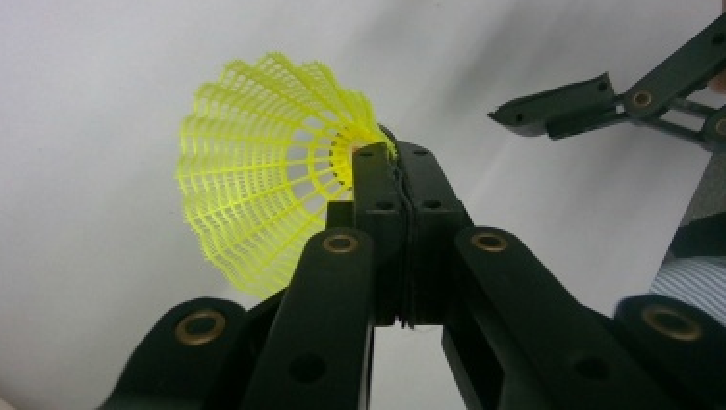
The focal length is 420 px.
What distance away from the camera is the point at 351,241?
0.268 feet

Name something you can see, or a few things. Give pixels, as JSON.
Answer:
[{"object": "shuttlecock", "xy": [264, 168]}]

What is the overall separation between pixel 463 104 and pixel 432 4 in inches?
2.36

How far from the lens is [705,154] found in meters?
0.250

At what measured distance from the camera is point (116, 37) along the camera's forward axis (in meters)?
0.198

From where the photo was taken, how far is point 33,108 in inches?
7.38

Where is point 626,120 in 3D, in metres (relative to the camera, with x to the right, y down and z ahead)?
(0.091, -0.029, 0.143)

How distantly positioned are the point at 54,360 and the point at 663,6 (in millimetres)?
382

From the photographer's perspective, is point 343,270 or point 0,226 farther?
point 0,226

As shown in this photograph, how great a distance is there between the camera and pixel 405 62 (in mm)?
223

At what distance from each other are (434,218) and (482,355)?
2.8 cm

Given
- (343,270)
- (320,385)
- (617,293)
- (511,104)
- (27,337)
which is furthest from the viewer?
(617,293)

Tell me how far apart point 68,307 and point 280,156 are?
11.5cm

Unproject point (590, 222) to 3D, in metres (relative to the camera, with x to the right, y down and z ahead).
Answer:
(0.125, 0.010, 0.231)

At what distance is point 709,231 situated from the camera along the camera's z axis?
0.421m

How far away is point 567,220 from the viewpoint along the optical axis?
228 mm

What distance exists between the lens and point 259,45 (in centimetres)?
21.0

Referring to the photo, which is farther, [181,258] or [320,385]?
[181,258]
